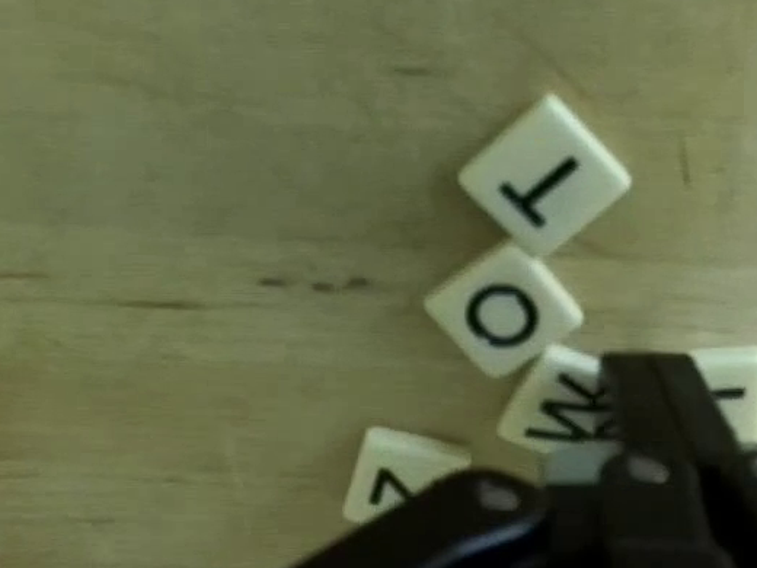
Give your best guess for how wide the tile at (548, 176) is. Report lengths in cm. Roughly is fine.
2
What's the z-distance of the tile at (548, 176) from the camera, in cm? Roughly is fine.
16
